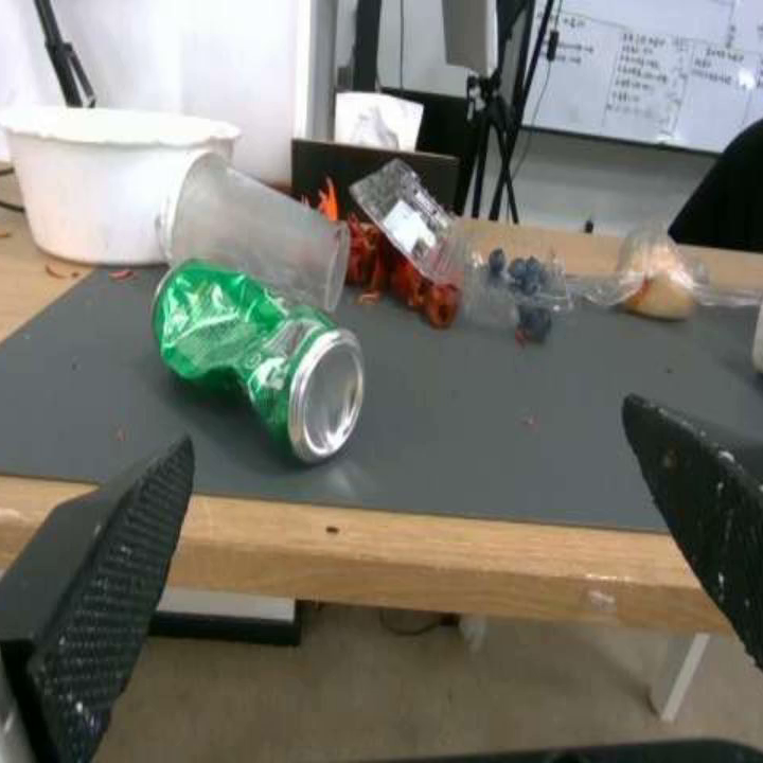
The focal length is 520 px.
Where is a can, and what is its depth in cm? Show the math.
Pixel: (230, 335)
Endpoints: (161, 282), (357, 417)
Size in pixels = √((357 − 161)² + (417 − 282)²) = 238 px
Real size ≈ 14.2 cm
Distance from the camera = focal length × real size ÷ size in pixels = 520 × 14.2 ÷ 238 = 31.0 cm
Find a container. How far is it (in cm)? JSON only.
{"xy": [95, 167], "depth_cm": 43.1}
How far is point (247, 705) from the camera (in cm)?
105.4
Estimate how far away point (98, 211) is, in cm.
44.9
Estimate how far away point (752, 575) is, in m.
0.081
